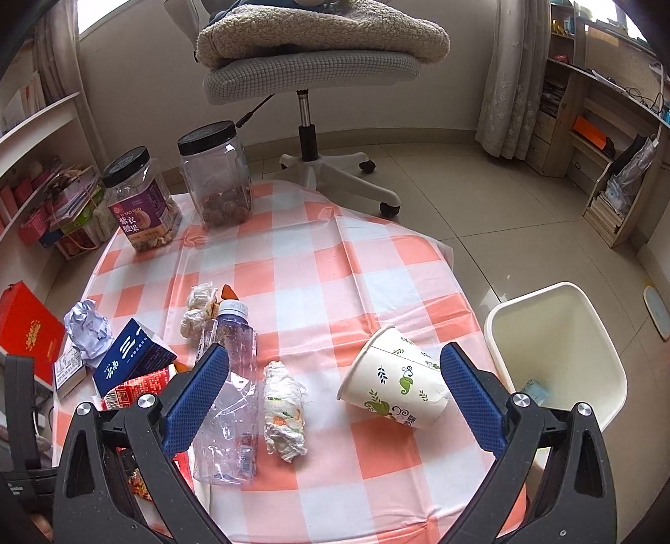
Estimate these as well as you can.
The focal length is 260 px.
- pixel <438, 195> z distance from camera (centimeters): 89.0
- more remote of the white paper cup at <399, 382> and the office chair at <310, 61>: office chair
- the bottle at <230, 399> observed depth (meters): 0.195
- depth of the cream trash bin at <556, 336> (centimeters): 29.3
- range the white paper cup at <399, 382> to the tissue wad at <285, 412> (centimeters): 9.3
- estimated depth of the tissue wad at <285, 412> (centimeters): 18.5
